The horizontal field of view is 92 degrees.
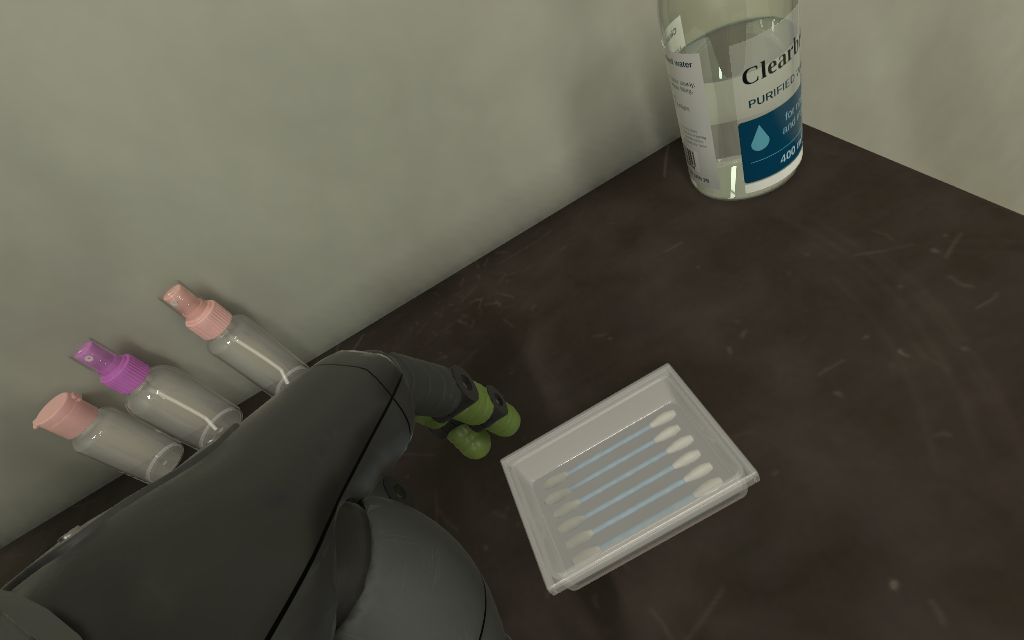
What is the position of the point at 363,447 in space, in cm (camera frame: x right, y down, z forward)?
(-3.1, 2.7, 10.5)

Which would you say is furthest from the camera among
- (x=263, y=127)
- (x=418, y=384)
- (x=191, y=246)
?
(x=191, y=246)

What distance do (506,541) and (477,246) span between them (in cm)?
22.5

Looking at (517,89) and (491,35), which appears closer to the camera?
(491,35)

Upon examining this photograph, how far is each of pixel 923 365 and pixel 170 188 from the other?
40.2cm

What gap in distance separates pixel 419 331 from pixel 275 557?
11.81 inches

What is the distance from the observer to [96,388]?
0.363m

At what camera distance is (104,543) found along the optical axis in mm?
67

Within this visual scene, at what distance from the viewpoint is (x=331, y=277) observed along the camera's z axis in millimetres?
368

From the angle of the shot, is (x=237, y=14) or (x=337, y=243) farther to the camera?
(x=337, y=243)

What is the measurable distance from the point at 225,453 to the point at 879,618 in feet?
0.681

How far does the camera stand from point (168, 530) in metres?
0.068

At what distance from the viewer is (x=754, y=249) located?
0.288 metres

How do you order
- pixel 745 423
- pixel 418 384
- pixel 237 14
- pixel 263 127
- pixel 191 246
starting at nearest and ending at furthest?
pixel 418 384
pixel 745 423
pixel 237 14
pixel 263 127
pixel 191 246

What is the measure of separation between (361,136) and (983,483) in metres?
0.345

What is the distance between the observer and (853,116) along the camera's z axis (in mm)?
432

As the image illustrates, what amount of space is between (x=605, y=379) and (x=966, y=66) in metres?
0.460

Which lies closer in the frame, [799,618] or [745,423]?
[799,618]

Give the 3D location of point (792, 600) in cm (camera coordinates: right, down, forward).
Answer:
(10.2, 10.2, 18.1)

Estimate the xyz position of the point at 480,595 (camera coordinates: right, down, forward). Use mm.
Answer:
(-6, 55, 100)

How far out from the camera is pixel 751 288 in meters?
0.273

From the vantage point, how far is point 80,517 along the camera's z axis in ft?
1.316

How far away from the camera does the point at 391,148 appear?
32.6 centimetres
